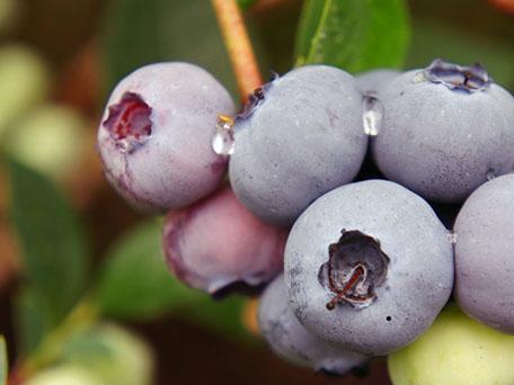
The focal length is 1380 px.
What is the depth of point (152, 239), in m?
0.21
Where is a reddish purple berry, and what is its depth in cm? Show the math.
Pixel: (164, 135)
Endpoints: (148, 211), (179, 62)
Apparent size = √((179 - 148)² + (211 - 62)²) = 152 px
Physical size ≈ 1.5 cm
Depth = focal length · physical size / apparent size = 1380 · 1.5 / 152 = 13.6 cm
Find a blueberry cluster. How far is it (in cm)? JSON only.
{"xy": [355, 212], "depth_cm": 12.1}
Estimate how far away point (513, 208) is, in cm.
12.3
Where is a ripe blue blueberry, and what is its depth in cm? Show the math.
Pixel: (368, 266)
Endpoints: (340, 347), (397, 185)
Apparent size = √((397 - 340)² + (347 - 185)²) = 172 px
Physical size ≈ 1.5 cm
Depth = focal length · physical size / apparent size = 1380 · 1.5 / 172 = 12.0 cm
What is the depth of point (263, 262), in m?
0.14
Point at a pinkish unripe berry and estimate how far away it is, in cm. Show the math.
Pixel: (221, 244)
Endpoints: (162, 236), (283, 252)
Apparent size = √((283 - 162)² + (252 - 236)²) = 122 px
Physical size ≈ 1.2 cm
Depth = focal length · physical size / apparent size = 1380 · 1.2 / 122 = 13.6 cm
